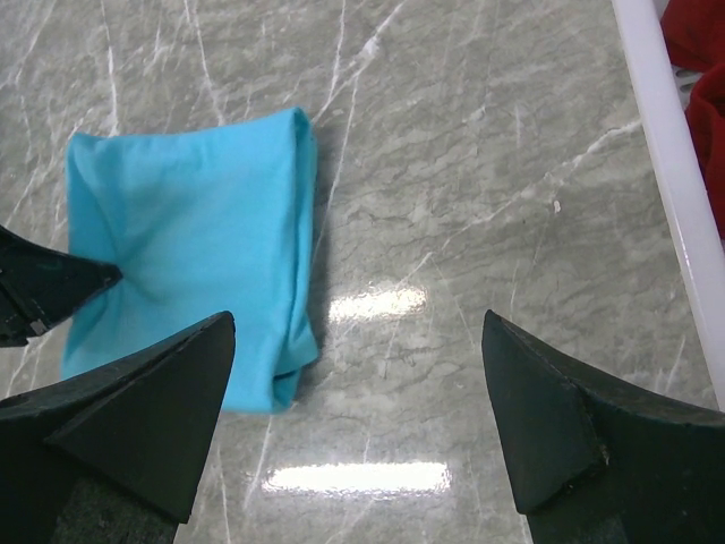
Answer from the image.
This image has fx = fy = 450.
A string stretched from point (x=569, y=39) to point (x=227, y=370) would measure 11 in.
From the viewpoint of this photo, point (x=320, y=35) is 14 in away.
The distance of point (x=470, y=443) from point (x=509, y=261) is about 5 in.
The distance from the camera to point (x=227, y=255) is 13 in.
